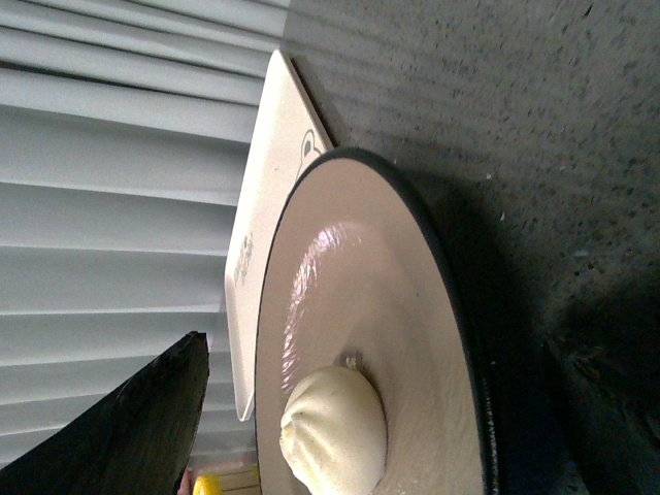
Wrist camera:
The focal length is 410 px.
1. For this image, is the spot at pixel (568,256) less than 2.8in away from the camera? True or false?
false
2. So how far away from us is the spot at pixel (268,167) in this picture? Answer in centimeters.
48.6
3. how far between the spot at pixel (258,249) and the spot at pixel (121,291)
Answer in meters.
0.363
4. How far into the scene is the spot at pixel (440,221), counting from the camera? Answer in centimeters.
18.3
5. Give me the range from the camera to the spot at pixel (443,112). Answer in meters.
0.185
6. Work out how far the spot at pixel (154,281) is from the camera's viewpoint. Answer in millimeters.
745
